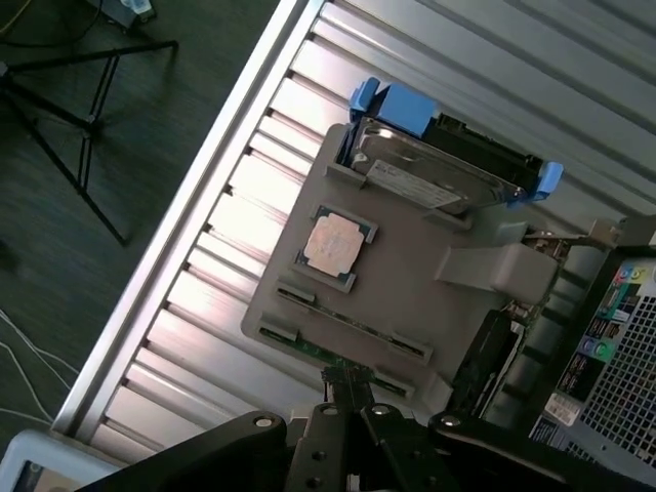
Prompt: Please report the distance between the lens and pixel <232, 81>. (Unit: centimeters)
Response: 116.6 cm.

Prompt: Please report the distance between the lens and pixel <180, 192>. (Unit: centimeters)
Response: 36.6 cm.

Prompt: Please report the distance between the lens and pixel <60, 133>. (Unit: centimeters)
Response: 116.5 cm.

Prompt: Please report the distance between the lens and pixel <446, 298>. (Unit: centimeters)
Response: 36.0 cm.

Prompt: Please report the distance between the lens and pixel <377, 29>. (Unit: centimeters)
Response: 36.8 cm.

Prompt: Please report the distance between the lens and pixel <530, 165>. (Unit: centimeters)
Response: 21.6 cm.

